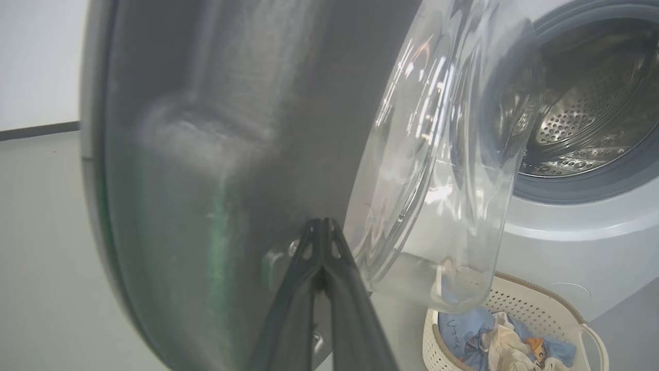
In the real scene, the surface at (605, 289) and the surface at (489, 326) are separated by 0.259 metres, point to point.
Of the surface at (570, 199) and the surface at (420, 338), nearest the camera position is the surface at (570, 199).
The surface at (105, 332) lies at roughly 0.520 metres from the camera.
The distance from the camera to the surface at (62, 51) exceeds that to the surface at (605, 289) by 0.545 metres.
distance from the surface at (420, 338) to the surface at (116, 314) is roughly 0.679 metres
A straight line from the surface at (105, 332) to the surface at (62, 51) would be 1.279 metres long.
